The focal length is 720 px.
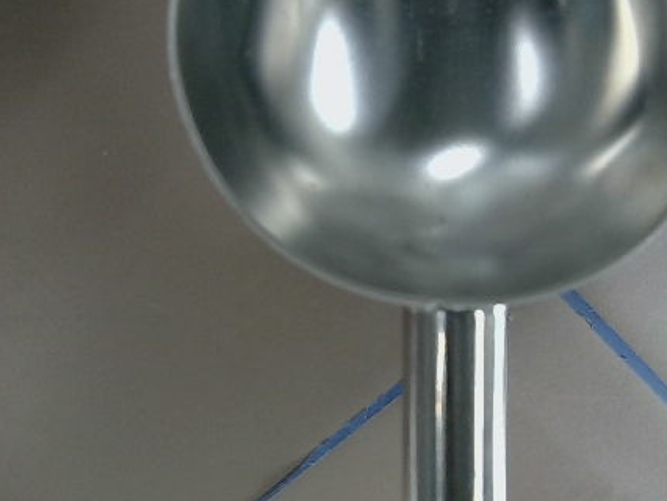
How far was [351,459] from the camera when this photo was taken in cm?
48.7

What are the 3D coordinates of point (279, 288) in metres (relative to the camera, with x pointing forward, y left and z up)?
(0.395, 0.029, -0.021)

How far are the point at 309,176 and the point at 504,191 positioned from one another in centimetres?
3.6

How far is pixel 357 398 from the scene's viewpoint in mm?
456

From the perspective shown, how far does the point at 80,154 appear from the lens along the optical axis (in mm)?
330

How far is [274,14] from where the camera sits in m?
0.136

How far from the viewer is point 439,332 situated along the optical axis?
0.113 metres

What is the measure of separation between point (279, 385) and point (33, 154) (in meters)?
0.192

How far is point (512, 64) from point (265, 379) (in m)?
0.326

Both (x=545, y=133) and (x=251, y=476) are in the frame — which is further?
(x=251, y=476)

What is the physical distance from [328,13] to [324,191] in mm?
33

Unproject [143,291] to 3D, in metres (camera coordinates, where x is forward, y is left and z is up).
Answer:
(0.377, 0.097, -0.021)

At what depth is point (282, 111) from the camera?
5.34 inches

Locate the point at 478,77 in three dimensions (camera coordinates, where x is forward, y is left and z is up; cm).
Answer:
(13.1, -2.6, 3.2)

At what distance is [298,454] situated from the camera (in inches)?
18.63

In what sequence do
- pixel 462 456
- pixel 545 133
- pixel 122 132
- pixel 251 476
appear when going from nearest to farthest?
pixel 462 456 < pixel 545 133 < pixel 122 132 < pixel 251 476

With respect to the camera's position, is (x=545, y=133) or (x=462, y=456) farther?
(x=545, y=133)

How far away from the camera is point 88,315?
37.9cm

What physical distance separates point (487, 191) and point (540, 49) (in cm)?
2.9

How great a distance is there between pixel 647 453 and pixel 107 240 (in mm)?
446

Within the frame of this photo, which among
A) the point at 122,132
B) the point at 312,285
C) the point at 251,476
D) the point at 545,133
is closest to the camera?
the point at 545,133

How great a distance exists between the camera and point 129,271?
1.211ft

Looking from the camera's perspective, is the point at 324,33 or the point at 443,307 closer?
the point at 443,307
